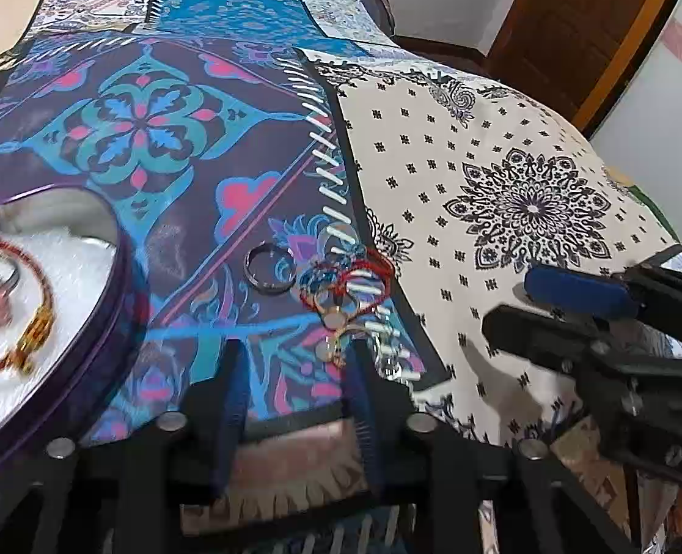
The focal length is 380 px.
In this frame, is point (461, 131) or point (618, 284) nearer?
point (618, 284)

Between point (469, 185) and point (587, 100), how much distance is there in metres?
1.041

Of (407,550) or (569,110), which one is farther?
(569,110)

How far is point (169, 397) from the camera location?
0.341 ft

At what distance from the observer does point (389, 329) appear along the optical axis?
0.148 m

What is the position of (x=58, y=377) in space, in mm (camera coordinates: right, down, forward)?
(-66, 25, 69)

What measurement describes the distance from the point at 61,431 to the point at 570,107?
1.932 meters

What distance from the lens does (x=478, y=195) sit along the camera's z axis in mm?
212

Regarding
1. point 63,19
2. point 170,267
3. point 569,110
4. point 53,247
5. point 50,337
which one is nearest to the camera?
point 50,337

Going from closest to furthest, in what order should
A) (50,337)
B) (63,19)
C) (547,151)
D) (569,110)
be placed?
(50,337) → (547,151) → (63,19) → (569,110)

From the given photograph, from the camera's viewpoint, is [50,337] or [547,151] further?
[547,151]

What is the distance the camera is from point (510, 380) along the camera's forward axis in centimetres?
15.5

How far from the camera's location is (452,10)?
4.932 feet

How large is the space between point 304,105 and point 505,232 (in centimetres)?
12.7

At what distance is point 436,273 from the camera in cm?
17.5

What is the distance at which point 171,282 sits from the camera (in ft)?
0.415

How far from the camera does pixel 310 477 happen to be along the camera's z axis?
0.106m

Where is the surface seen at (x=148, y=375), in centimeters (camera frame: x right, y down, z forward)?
(-6.0, 3.2, 10.5)

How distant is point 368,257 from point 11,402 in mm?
146

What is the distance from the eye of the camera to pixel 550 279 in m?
0.158

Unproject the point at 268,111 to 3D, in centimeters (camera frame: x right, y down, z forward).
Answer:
(-3.4, -8.1, 16.9)

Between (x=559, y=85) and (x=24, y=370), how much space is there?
198.4 cm

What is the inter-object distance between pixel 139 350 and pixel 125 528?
7.2 cm
